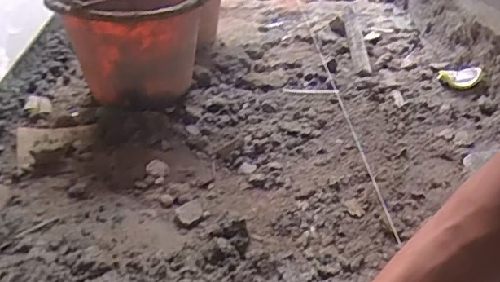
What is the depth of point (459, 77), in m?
1.088
